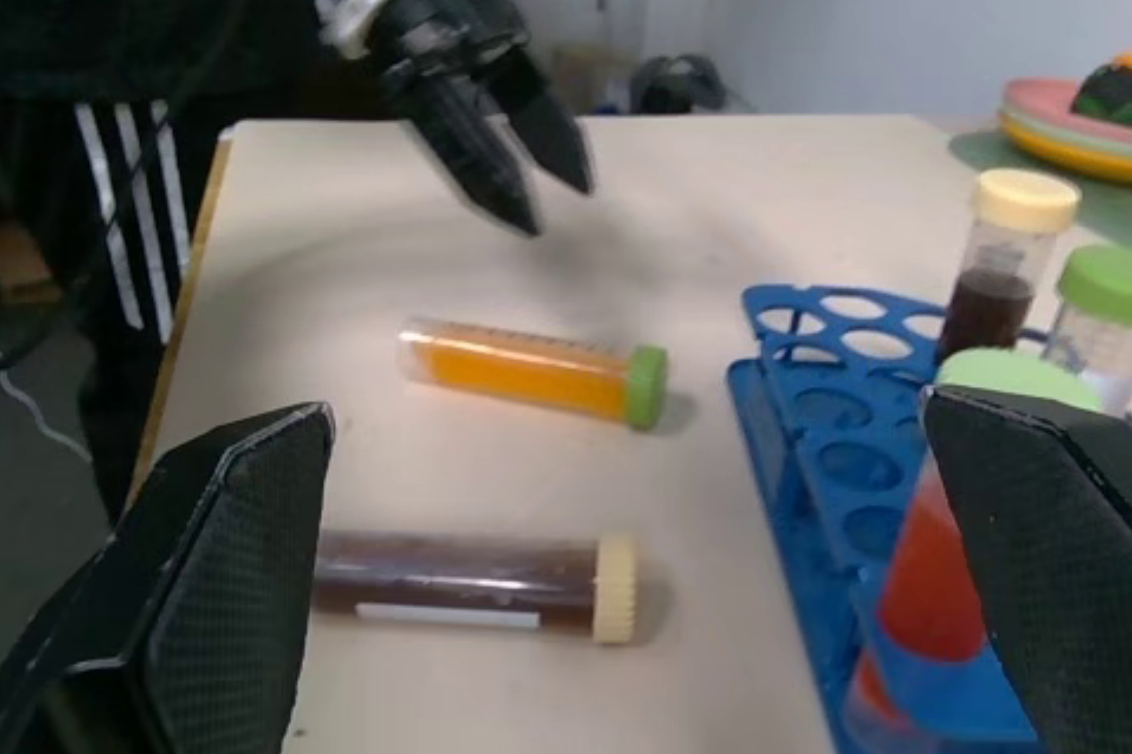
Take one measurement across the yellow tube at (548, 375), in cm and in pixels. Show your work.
True size ≈ 11.4 cm
Endpoints: (402, 358), (662, 389)
Size in pixels = √((662 − 402)² + (389 − 358)²) = 262 px
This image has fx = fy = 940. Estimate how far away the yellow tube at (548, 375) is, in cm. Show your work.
Distance = focal length × true size / size in pixels = 940 × 11.4 / 262 = 40.9 cm
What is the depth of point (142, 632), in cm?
6.1
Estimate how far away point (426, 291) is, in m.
0.486
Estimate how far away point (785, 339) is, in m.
0.365
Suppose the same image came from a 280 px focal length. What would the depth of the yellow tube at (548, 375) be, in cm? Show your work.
Distance = focal length × true size / size in pixels = 280 × 11.4 / 262 = 12.2 cm
